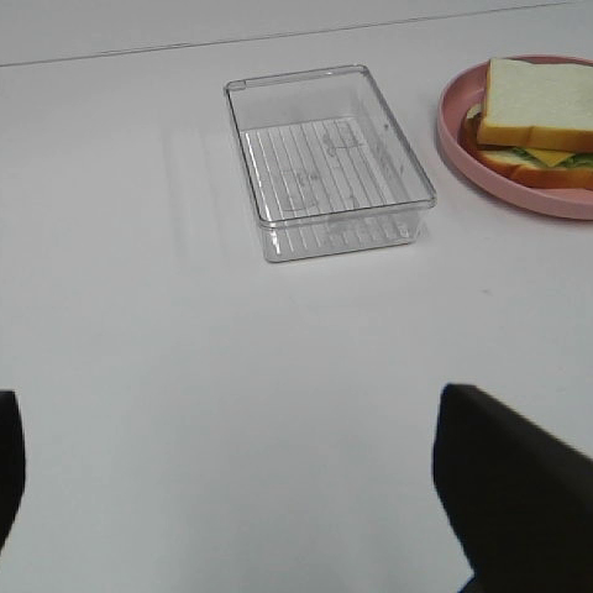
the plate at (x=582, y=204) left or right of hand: right
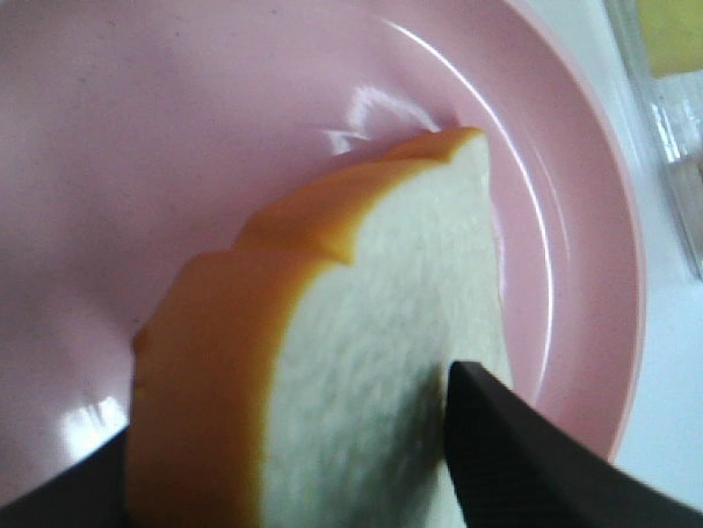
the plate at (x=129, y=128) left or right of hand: left
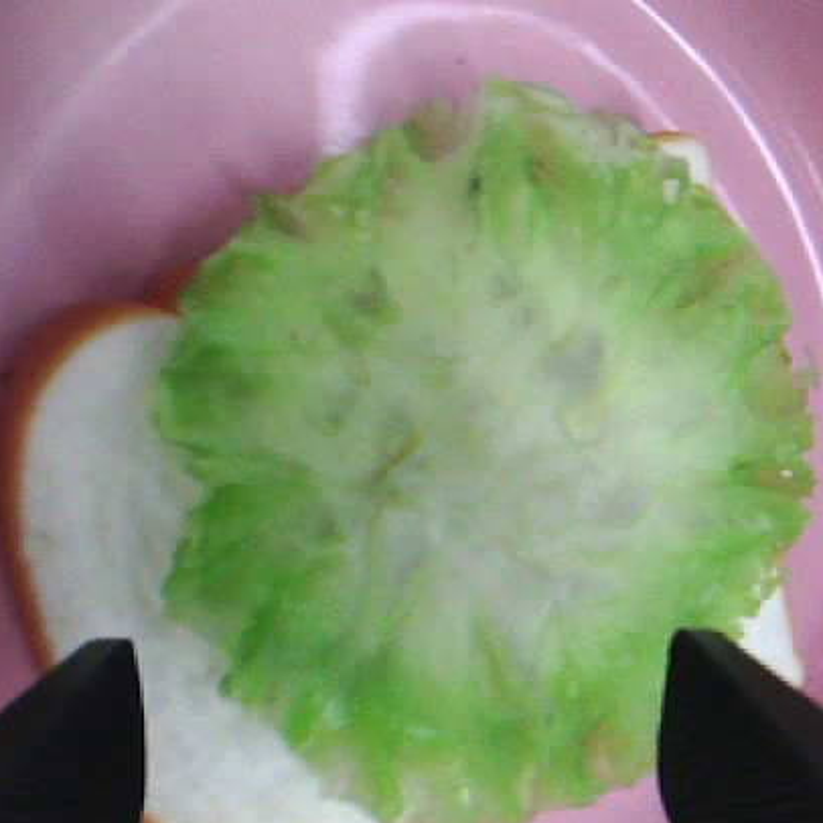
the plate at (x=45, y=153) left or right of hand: left
